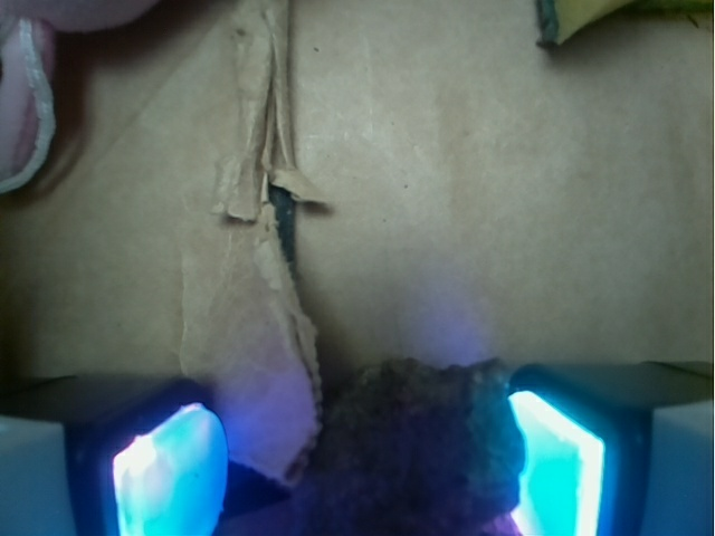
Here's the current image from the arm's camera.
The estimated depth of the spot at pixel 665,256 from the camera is 69 mm.
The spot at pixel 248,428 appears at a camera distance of 66 mm.
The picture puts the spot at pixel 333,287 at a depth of 68 mm.
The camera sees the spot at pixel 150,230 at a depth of 66 mm.
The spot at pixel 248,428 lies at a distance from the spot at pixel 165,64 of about 68 mm.
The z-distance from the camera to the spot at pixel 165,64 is 65 mm.
